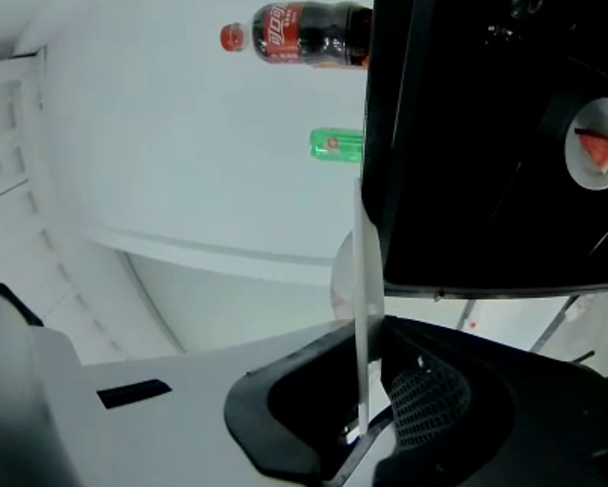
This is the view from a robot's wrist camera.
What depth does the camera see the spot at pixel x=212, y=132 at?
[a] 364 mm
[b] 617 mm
b

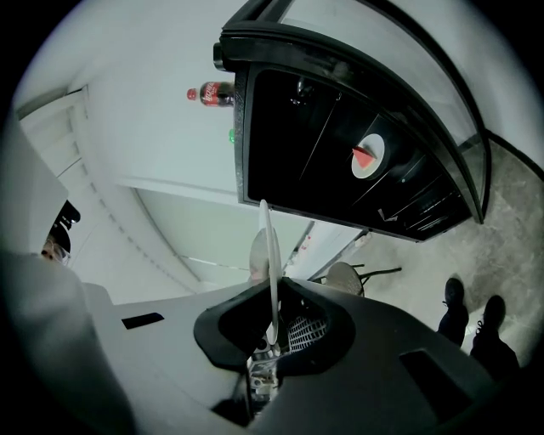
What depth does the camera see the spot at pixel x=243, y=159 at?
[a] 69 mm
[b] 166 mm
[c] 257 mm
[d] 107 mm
c

